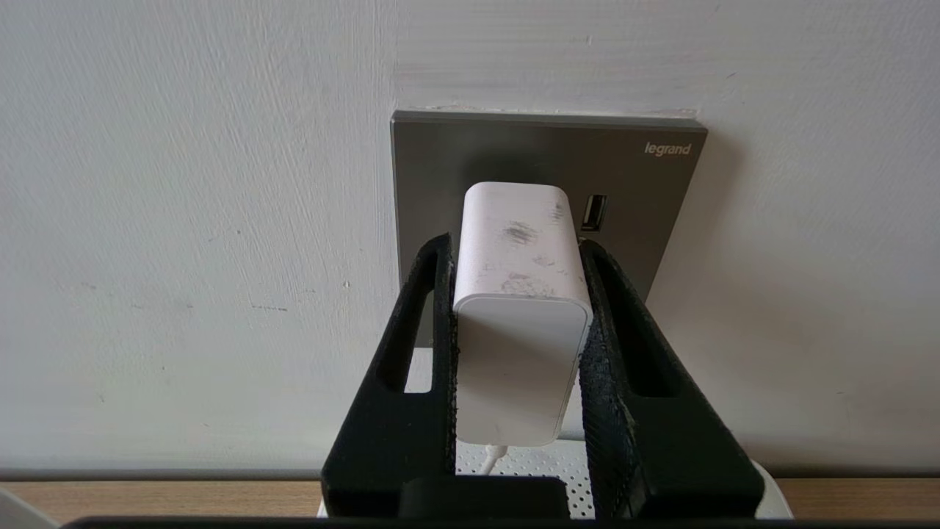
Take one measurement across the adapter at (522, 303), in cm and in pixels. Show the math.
Real size ≈ 7.0 cm
Endpoints: (520, 183), (526, 446)
Size in the image = √((526 - 520)² + (446 - 183)²) = 263 px
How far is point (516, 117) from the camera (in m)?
0.126
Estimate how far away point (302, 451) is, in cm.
23.1
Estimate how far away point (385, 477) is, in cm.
6.7
